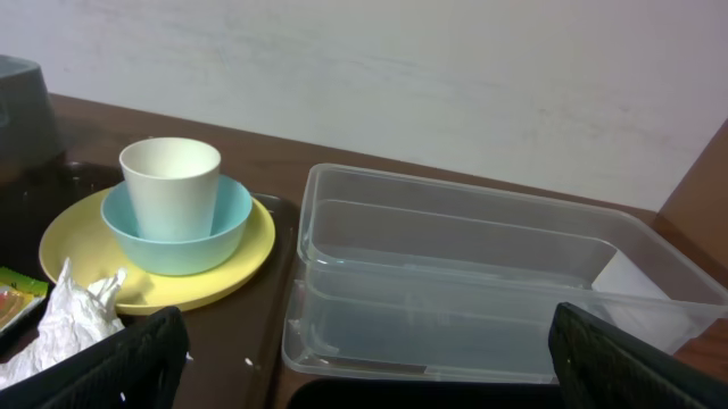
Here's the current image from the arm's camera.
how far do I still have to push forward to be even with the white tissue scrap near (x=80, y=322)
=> 9.8 cm
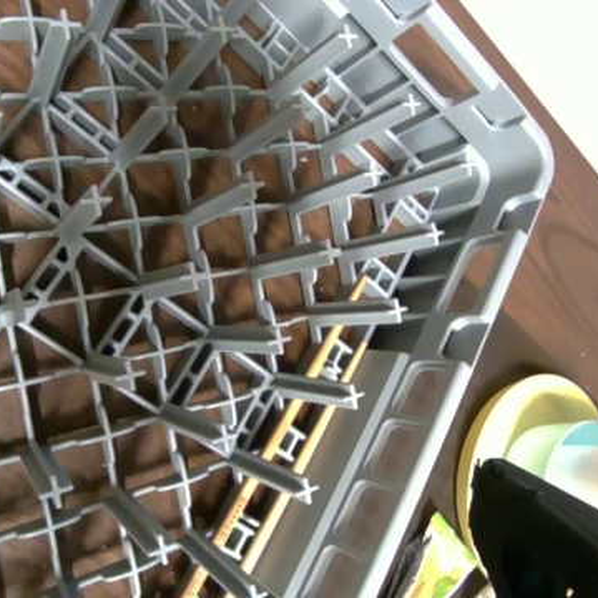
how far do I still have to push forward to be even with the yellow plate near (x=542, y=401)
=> 28.7 cm
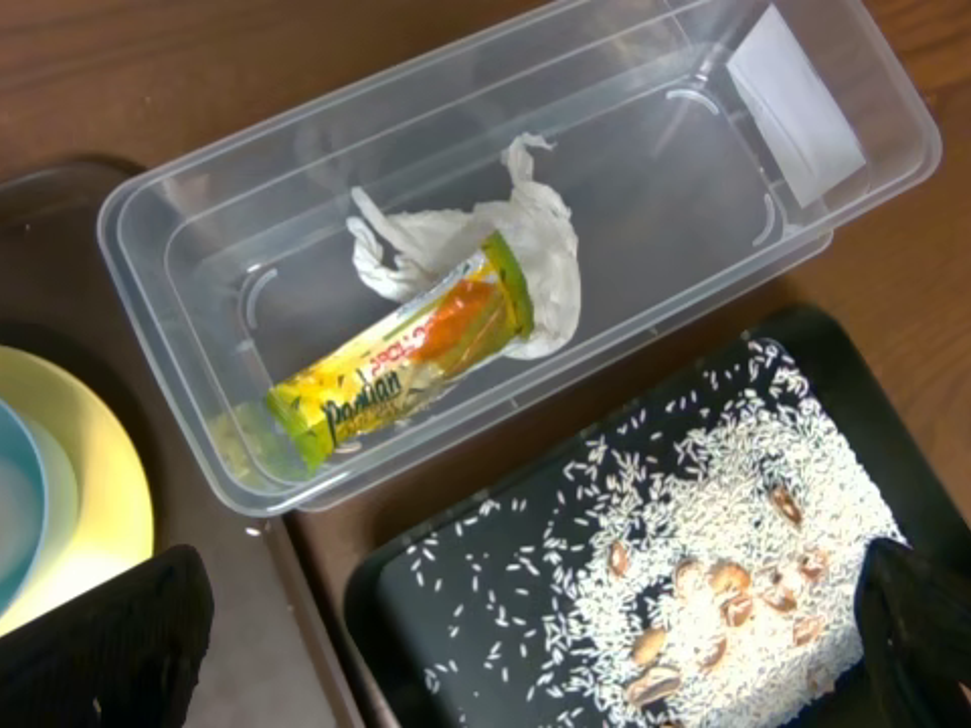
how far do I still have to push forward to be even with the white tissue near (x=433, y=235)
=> 24.3 cm
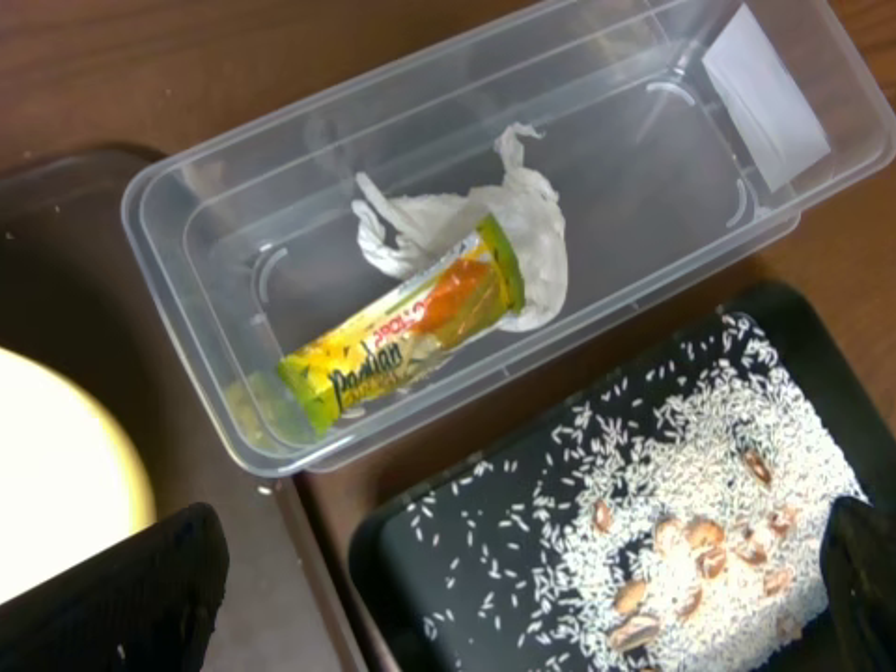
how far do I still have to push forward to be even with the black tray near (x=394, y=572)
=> 16.3 cm
